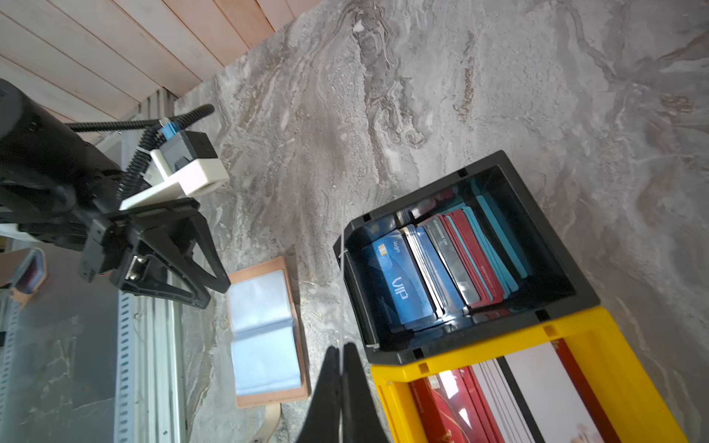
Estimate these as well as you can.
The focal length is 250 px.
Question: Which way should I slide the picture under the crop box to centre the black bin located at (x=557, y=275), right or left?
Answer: left

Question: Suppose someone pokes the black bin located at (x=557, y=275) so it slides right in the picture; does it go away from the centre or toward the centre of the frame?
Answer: away from the centre

